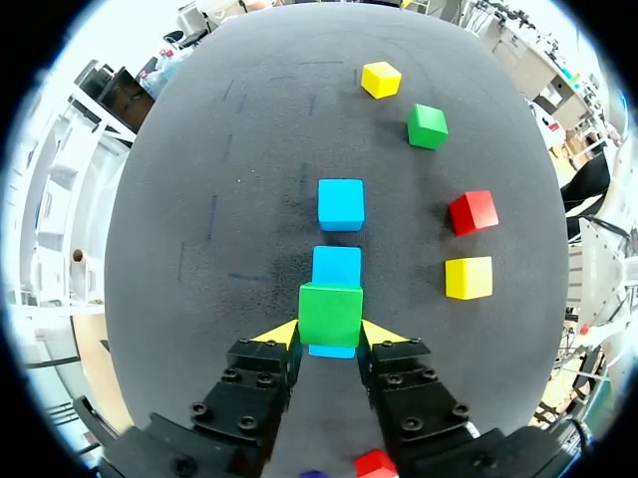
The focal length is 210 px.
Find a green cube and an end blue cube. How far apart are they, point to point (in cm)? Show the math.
Green cube: pixel (331, 309), depth: about 9.6 cm
End blue cube: pixel (342, 209), depth: about 13.7 cm
Gap in the image plane: about 5.4 cm
Depth gap = 13.7 - 9.6 = 4.1 cm
Total distance = sqrt(gap in the image plane^2 + depth gap^2) = sqrt(5.4^2 + 4.1^2) = 6.8 cm
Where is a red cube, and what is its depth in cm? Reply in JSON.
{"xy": [473, 211], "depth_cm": 13.4}
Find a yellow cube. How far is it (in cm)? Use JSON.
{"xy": [469, 276], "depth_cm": 12.7}
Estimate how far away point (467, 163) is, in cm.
17.1
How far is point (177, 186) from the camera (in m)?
0.179
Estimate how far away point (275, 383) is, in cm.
6.2
